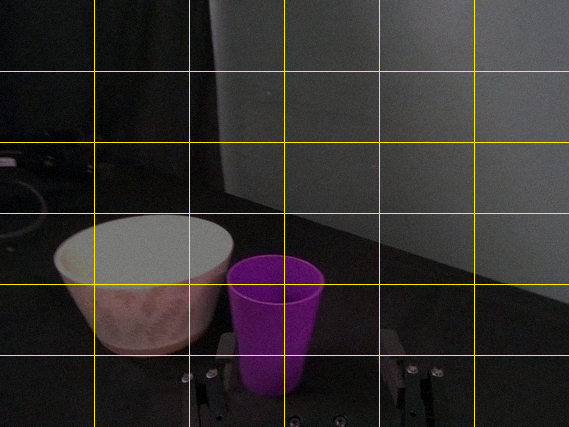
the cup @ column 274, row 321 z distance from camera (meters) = 0.21
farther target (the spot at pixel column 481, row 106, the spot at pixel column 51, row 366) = spot at pixel column 481, row 106
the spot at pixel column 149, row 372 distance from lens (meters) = 0.26
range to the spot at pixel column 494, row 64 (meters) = 0.60
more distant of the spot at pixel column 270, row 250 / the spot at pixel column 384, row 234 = spot at pixel column 384, row 234
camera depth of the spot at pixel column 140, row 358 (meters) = 0.27
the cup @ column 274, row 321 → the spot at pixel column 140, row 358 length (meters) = 0.13
